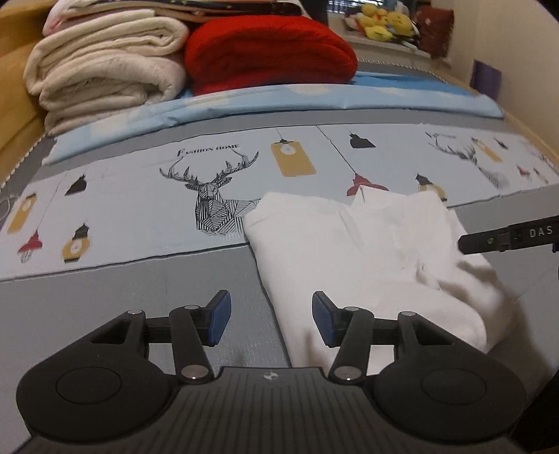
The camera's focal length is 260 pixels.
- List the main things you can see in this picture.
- There are black gripper jaws, a crumpled white cloth, a grey and white patterned bed cover, folded cream and red blankets, a light blue cloth and some yellow plush toys.
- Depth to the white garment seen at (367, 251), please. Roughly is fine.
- 0.28m
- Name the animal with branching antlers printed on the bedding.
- It is a deer.
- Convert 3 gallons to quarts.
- 12 quarts
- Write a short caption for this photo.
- Robot gripper over a bed with crumpled fabric
